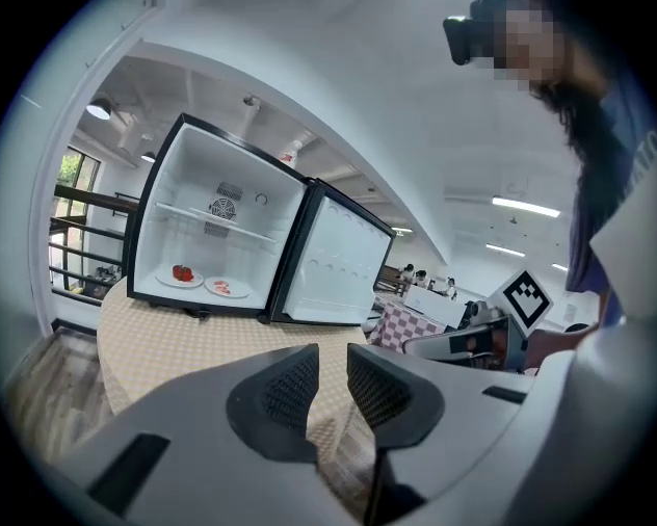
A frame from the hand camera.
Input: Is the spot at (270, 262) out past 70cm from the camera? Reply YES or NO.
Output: NO
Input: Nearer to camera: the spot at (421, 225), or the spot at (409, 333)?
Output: the spot at (409, 333)
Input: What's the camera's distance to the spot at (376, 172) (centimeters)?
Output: 170cm
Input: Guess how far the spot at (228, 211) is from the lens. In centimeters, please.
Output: 50cm
